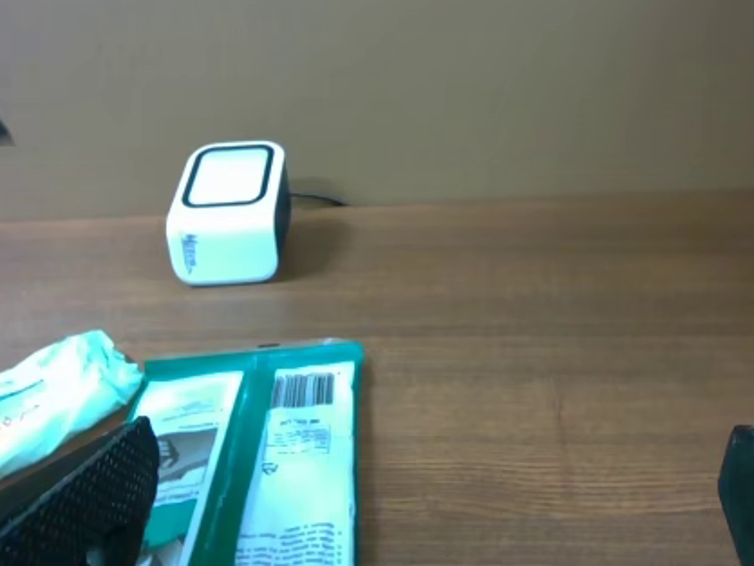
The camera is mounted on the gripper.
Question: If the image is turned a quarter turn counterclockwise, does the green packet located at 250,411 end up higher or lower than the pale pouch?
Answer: Higher

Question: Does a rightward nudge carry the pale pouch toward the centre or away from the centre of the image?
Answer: Toward the centre

